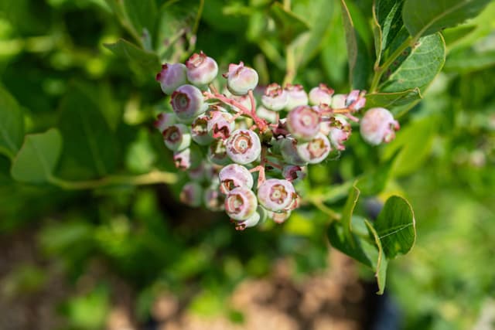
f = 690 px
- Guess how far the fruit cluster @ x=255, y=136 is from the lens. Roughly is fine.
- I'd estimate 0.19 m.
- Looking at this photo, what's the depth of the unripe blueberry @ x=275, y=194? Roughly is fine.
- Maybe 0.19 m.
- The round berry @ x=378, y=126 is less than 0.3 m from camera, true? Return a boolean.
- True
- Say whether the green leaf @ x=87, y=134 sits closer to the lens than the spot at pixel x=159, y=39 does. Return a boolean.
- False
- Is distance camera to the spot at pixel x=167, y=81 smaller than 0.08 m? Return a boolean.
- False
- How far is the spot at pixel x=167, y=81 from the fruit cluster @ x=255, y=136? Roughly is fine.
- Roughly 0.03 m in a straight line.
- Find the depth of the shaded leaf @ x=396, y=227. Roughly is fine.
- 0.20 m or so.
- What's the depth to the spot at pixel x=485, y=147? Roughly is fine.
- It's roughly 0.34 m from the lens.
